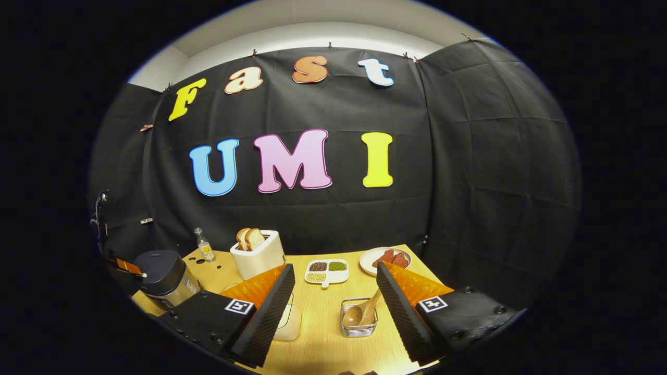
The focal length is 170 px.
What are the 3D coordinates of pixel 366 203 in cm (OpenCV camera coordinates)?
(15.6, 7.0, 80.8)

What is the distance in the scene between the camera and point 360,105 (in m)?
0.753

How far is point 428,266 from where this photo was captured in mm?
846

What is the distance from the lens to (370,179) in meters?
0.797

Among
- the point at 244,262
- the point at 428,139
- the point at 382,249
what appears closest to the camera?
the point at 244,262

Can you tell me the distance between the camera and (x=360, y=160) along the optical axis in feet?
2.561

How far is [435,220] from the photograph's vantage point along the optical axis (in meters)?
0.845

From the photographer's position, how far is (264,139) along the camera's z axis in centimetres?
70.7

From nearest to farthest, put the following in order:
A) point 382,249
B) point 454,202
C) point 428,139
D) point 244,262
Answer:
point 244,262
point 382,249
point 454,202
point 428,139

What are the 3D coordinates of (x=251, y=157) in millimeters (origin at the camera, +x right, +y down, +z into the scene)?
(-395, -183, 711)

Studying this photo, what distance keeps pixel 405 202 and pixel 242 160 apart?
86.5cm

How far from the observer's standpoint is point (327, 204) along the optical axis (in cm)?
78.3

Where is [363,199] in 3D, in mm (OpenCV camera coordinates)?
(139, 46, 803)

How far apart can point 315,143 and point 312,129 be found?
8.1 centimetres

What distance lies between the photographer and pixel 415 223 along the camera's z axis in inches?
33.94

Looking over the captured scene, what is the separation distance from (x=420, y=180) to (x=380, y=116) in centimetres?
45.0

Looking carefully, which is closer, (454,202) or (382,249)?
(382,249)

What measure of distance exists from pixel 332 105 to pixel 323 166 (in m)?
0.364

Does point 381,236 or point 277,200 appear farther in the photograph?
point 381,236

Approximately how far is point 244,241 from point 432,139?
1.081m

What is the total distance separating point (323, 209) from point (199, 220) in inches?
28.28

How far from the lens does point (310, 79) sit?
0.707m

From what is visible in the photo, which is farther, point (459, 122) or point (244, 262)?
point (459, 122)
